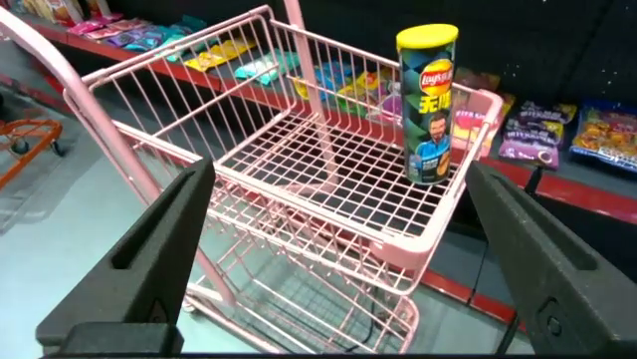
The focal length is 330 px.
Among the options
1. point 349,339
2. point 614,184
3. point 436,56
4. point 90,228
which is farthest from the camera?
point 90,228

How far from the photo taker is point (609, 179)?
2.008 ft

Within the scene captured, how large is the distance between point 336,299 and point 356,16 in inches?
31.79

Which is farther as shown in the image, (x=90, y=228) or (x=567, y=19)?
(x=90, y=228)

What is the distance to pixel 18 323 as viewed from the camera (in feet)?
3.435

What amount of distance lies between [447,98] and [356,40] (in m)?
0.644

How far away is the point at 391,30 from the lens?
0.888 metres

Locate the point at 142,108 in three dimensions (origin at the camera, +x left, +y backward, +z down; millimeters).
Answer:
(872, -1604, -378)

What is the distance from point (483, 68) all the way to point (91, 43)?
137.0 centimetres

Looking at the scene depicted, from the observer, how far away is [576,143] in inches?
25.37

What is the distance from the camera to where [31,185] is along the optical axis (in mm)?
1450

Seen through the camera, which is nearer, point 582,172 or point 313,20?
point 582,172

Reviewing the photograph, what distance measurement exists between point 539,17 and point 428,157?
0.545 m

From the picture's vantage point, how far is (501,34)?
0.772 metres

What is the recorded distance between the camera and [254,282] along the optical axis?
3.295 ft

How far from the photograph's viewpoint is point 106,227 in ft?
4.175

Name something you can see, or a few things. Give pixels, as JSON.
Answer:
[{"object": "pink cart", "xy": [328, 189]}]

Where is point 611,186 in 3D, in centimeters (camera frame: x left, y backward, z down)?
(-53.9, -60.0, 0.4)
